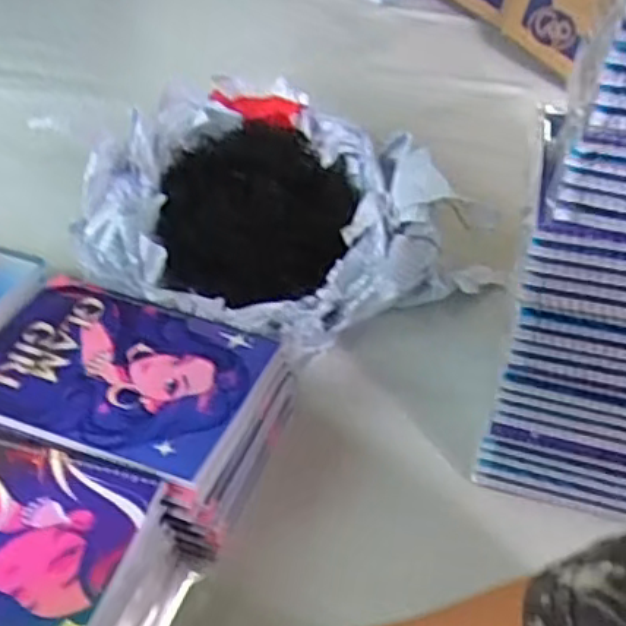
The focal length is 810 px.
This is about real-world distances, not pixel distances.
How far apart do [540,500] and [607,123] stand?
288 millimetres

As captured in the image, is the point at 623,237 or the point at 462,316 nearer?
the point at 623,237

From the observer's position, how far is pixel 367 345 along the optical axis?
27.10 inches

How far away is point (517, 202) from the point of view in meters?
1.038

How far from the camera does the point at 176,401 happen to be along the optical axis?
21.98 inches

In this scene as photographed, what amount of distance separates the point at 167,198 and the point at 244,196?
7.9cm

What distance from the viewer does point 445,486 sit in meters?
0.615

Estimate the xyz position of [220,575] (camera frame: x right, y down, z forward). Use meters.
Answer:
(-0.062, 0.175, 0.539)

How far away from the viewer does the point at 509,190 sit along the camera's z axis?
1036mm

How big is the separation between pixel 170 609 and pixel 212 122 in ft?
1.425

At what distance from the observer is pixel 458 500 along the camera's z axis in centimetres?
60.4

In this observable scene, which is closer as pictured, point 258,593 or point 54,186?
point 258,593

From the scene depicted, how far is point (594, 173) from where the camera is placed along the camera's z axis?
17.16 inches

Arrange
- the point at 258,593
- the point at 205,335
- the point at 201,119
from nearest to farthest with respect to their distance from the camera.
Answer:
the point at 258,593 → the point at 205,335 → the point at 201,119

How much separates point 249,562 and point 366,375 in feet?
0.639

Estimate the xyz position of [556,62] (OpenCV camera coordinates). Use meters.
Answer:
(0.330, -0.340, 1.116)

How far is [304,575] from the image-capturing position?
1.768 ft

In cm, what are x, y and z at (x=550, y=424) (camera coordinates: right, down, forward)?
(16.2, 7.6, 55.5)

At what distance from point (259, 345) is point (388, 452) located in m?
0.134

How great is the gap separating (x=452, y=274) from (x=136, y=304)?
282 millimetres

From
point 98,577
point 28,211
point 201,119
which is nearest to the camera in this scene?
point 98,577

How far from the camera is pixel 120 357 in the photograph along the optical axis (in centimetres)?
59.2

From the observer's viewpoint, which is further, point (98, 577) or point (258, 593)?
point (258, 593)
